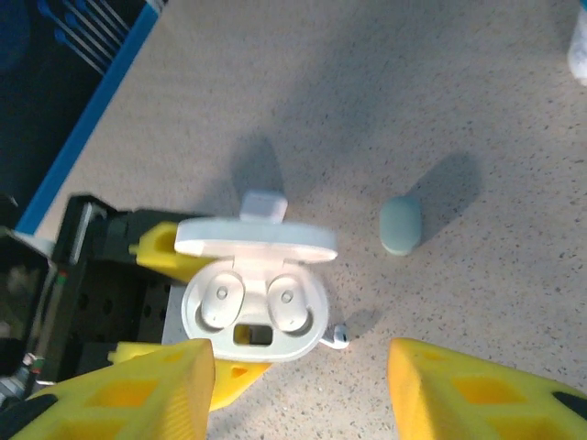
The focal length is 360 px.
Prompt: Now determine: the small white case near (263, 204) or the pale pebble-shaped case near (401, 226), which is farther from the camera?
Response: I'd go with the small white case.

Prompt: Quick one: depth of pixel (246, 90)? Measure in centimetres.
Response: Roughly 53.6 centimeters.

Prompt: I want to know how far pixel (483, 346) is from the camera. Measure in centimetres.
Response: Looks like 31.5 centimeters.

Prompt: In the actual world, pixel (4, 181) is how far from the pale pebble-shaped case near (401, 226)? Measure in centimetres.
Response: I get 64.9 centimeters.

